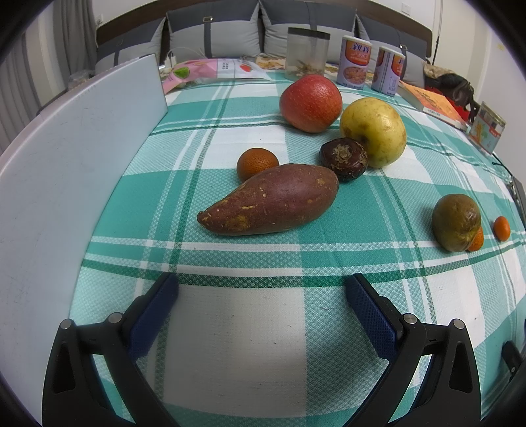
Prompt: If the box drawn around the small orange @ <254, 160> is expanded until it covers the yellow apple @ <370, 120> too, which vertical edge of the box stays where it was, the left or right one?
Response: Left

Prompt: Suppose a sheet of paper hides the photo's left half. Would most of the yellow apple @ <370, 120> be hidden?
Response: No

